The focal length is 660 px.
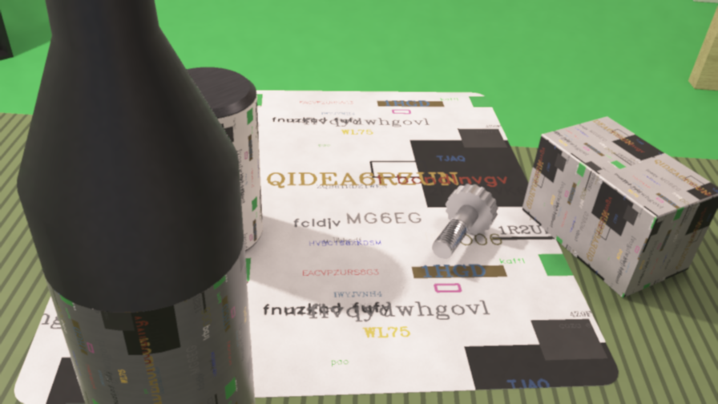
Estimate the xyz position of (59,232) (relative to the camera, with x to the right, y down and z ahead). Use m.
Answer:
(-0.096, 0.010, 0.211)

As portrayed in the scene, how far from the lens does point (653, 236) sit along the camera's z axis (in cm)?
43.2

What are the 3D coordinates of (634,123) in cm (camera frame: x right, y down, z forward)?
(81.9, -23.2, 196.2)

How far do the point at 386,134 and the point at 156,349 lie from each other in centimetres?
40.9

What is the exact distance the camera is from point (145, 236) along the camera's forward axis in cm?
21.2

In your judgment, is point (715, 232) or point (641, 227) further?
point (715, 232)

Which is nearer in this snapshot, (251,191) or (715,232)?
(251,191)

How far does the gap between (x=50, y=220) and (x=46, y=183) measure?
1.2 cm

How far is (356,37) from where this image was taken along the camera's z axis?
235.3cm

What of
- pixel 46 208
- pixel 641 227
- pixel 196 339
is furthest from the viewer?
pixel 641 227

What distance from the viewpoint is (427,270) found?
47.5cm

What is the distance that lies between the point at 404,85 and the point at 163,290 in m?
1.904

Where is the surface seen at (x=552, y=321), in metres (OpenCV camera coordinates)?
(0.130, 0.080, 0.442)

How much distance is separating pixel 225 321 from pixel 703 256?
400 mm

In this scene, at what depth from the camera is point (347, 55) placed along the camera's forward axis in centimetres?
222.8

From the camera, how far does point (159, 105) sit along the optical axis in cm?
20.6

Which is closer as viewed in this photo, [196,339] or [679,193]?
[196,339]

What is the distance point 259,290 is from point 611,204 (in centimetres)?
24.7

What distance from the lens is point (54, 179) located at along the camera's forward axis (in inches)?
8.12

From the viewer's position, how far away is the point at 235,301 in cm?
26.2

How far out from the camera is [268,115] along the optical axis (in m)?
0.637

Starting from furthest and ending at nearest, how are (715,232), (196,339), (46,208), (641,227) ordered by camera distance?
(715,232) > (641,227) > (196,339) > (46,208)

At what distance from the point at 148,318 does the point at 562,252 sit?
35.2cm
